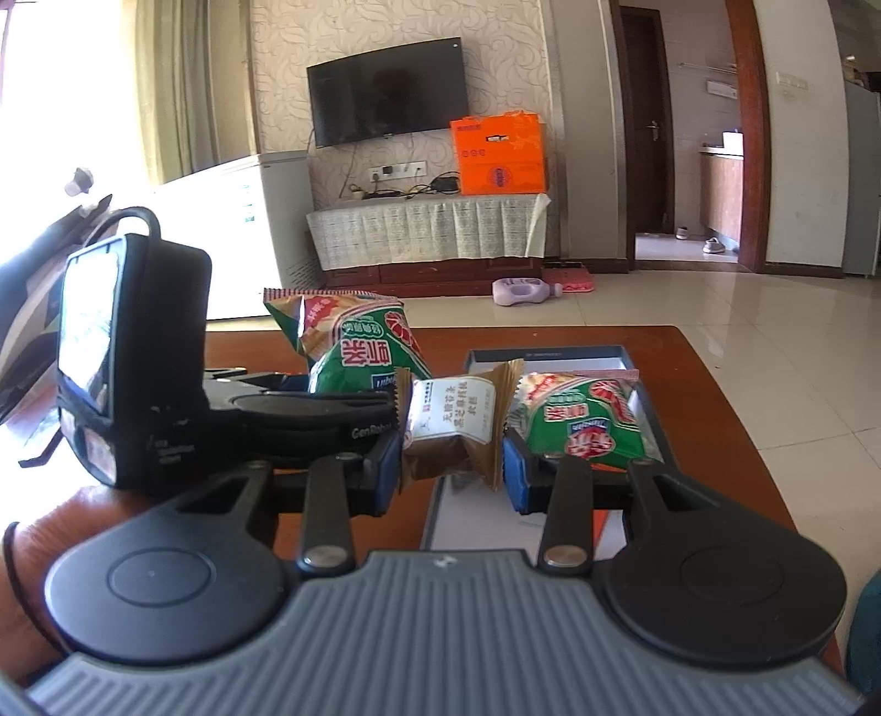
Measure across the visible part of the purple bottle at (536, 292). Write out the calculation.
Real span ≈ 34.5 cm
Endpoints: (492, 292), (562, 292)
Apparent span = 562 - 492 = 70 px
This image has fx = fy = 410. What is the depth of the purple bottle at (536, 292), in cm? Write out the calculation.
Distance from the camera = focal length * real span / apparent span = 410 * 34.5 / 70 = 202.1 cm
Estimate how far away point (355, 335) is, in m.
0.234
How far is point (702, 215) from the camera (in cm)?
300.9
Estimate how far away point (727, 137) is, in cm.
236.3
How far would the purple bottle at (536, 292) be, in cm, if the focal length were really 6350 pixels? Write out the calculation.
Distance from the camera = focal length * real span / apparent span = 6350 * 34.5 / 70 = 3129.6 cm
